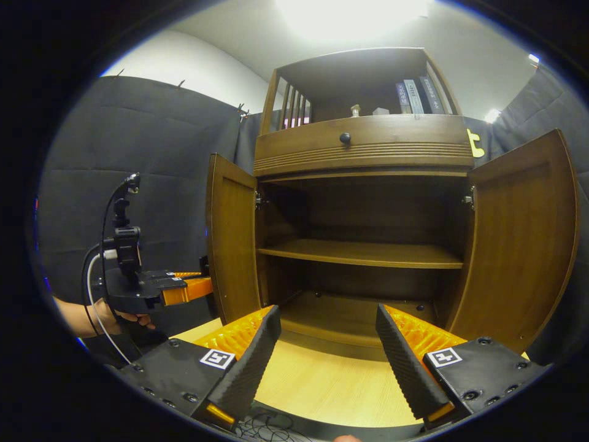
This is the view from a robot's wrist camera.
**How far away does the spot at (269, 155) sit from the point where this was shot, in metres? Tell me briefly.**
The spot at (269, 155) is at a depth of 0.516 metres.

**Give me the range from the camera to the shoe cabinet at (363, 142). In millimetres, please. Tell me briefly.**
The distance from the camera to the shoe cabinet at (363, 142) is 388 millimetres.

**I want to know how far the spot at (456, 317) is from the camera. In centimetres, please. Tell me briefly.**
The spot at (456, 317) appears at a camera distance of 27.2 centimetres.

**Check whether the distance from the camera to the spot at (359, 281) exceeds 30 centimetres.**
yes

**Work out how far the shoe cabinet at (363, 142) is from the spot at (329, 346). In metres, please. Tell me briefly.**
Straight-line distance, the shoe cabinet at (363, 142) to the spot at (329, 346): 0.682 metres.

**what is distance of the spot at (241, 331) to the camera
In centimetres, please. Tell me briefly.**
Measured from the camera, the spot at (241, 331) is 10.4 centimetres away.

